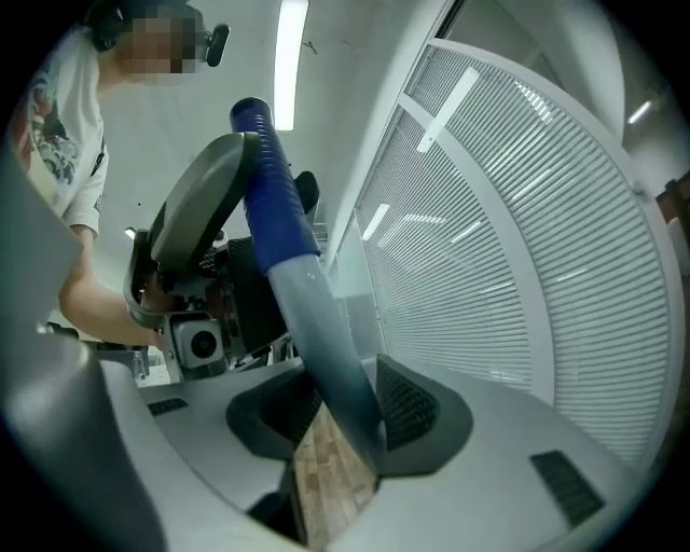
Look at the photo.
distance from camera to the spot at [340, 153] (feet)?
Around 6.9 feet.
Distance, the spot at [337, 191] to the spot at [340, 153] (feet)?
Around 1.9 feet.
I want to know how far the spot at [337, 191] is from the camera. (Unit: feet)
Around 8.1 feet.
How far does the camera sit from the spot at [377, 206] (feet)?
Around 4.5 feet.
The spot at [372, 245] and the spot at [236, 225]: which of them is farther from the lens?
The spot at [236, 225].
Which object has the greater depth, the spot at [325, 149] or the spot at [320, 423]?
The spot at [325, 149].
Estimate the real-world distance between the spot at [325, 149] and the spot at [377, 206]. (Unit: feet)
Around 6.2 feet.
